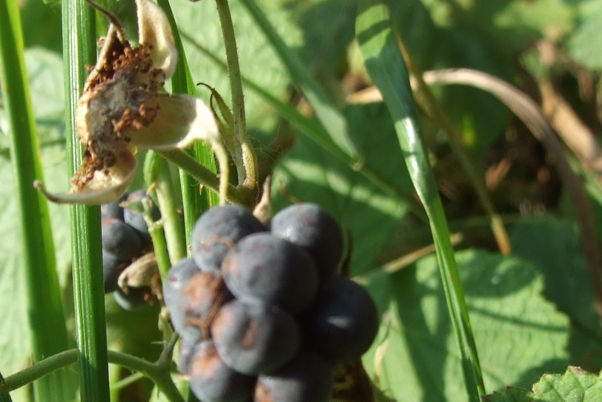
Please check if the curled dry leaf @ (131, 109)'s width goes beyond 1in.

no

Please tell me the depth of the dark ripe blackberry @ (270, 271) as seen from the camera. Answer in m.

0.093m

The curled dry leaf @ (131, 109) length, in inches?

0.7in

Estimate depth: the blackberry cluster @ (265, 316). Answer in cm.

9.3cm

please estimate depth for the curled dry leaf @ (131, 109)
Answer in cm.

10.2cm

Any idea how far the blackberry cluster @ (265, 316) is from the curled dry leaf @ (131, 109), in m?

0.022m

